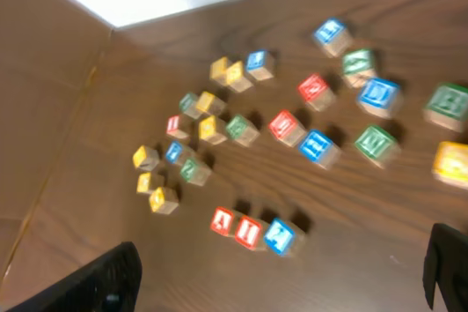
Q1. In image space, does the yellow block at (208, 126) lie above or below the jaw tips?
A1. above

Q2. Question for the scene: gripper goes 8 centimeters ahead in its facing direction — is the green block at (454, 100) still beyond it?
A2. yes

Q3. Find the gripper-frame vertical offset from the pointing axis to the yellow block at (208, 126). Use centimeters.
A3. down 7.3 centimeters

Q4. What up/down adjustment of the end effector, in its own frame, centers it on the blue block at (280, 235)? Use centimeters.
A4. down 14.1 centimeters

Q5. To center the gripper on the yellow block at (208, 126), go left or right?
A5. left

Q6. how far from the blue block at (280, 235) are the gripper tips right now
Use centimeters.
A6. around 22.4 centimeters

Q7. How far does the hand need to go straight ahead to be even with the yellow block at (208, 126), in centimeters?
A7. around 33.6 centimeters

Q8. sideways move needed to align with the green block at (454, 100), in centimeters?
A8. right 16.3 centimeters

